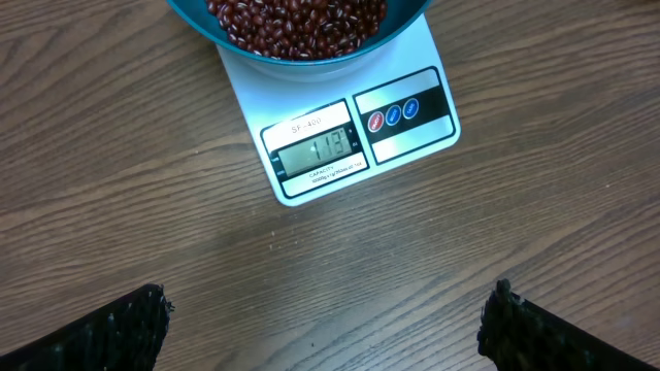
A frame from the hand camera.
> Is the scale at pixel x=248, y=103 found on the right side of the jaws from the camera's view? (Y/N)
N
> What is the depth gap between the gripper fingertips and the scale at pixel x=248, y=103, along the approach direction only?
17.3 cm
